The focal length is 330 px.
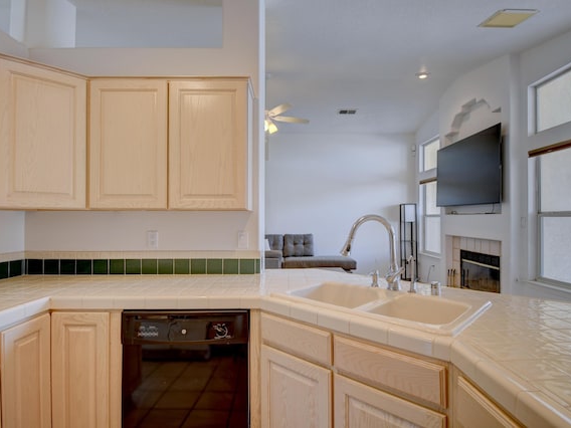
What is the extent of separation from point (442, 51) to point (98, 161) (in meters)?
3.48

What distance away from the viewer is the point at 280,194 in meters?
6.75

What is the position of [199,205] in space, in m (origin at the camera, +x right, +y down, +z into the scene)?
(-0.50, -0.05, 1.91)

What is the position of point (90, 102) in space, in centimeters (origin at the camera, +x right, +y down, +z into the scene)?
(-113, -65, 191)

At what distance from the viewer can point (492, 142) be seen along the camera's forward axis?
357cm

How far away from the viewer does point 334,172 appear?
22.3ft

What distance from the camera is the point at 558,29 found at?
2928 mm

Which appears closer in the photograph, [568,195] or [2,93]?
[2,93]

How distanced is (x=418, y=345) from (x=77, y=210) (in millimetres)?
1998

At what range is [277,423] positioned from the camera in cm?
147

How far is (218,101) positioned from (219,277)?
1.08 metres

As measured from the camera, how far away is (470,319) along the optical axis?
1.12m

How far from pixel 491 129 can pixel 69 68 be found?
13.0 feet

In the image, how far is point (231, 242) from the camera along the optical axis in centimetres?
222

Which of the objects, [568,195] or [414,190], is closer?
[568,195]

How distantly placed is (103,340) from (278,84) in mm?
3691

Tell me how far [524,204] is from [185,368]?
11.6 ft

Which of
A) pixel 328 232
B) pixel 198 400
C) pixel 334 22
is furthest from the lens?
pixel 328 232

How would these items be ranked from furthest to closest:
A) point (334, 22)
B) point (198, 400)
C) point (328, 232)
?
point (328, 232) → point (334, 22) → point (198, 400)

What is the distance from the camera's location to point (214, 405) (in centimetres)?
153

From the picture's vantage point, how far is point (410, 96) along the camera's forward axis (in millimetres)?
4850

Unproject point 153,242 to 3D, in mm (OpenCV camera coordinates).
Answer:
(-887, 193, 2198)
